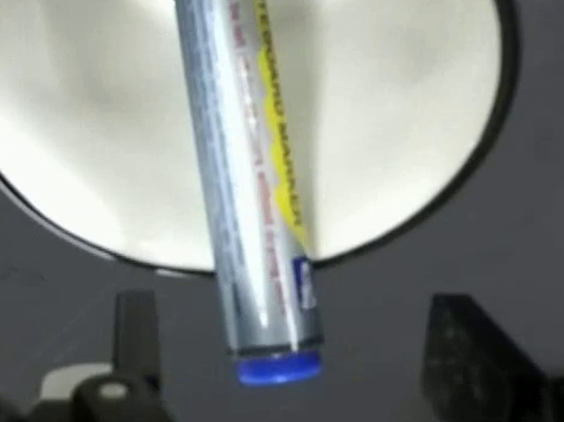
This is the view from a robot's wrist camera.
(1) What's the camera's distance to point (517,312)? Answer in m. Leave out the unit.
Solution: 0.338
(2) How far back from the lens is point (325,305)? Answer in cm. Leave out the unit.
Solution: 33.4
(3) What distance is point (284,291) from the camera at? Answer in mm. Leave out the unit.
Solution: 157
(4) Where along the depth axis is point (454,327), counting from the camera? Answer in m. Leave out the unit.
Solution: 0.165
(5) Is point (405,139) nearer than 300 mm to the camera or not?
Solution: Yep.
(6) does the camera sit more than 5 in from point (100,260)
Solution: Yep.
